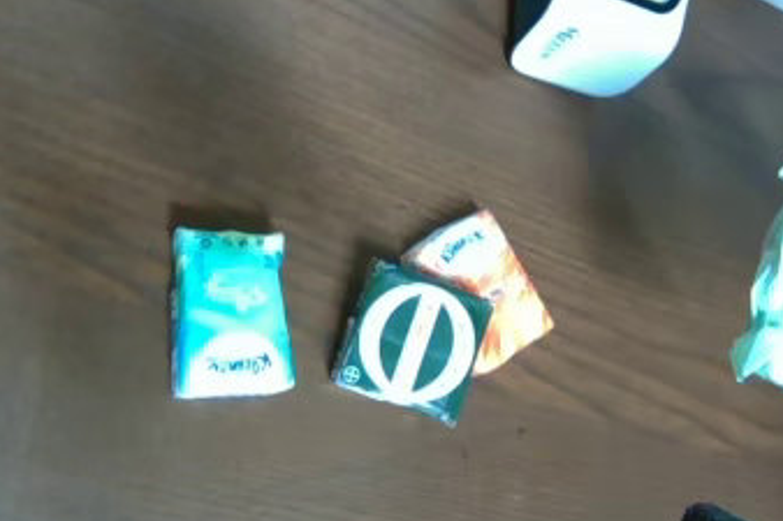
Q: The teal packet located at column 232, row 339 stays put; if you carried the round logo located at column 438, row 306 there, would you move it right or left across the image?
A: left
Q: width of the teal packet more than 0.11m? Yes or no?
A: no
Q: Is the width of the round logo under 0.028m? Yes or no?
A: no
